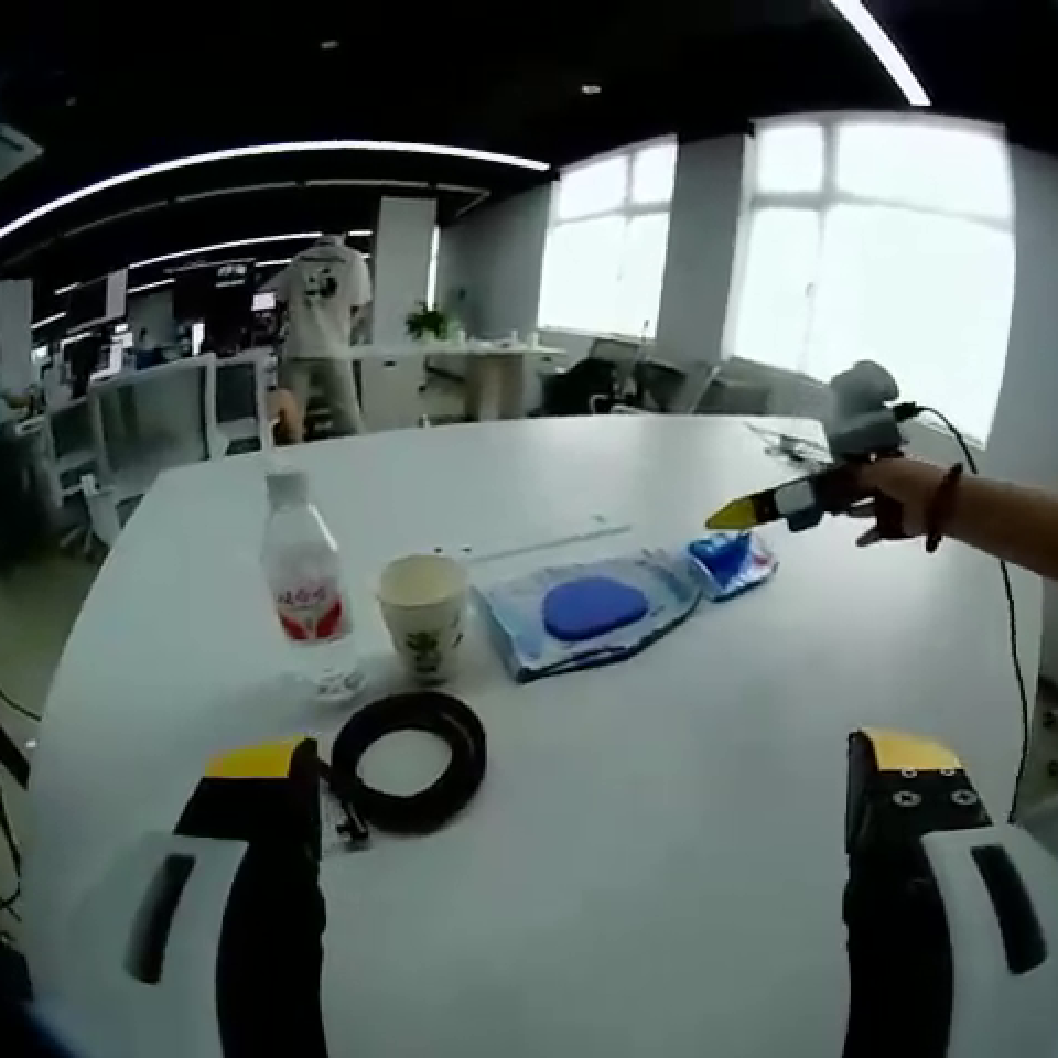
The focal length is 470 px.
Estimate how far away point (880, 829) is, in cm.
5.9
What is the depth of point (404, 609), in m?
0.298
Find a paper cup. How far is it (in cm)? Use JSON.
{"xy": [417, 618], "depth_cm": 30.3}
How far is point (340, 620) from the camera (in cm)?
28.2
